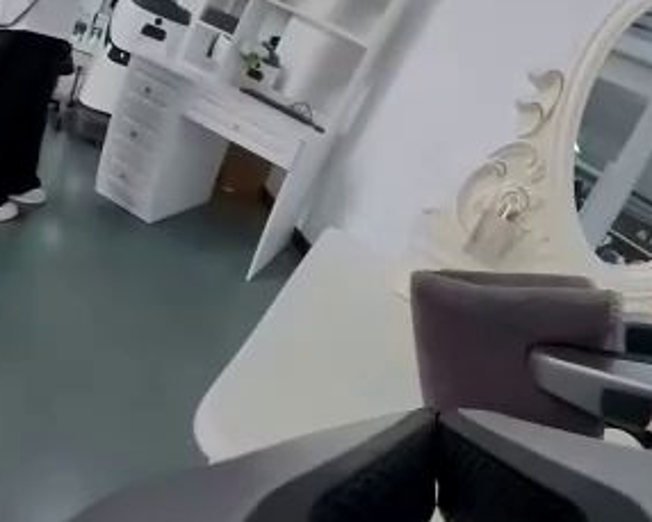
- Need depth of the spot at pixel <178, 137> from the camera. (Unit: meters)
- approximately 1.684 m
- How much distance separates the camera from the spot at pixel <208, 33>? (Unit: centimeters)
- approximately 187.2 cm
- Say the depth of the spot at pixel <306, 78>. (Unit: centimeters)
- approximately 238.7 cm
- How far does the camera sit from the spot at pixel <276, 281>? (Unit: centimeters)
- approximately 191.6 cm
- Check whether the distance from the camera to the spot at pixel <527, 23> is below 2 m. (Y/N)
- Y
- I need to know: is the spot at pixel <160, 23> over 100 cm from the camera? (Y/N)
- Y
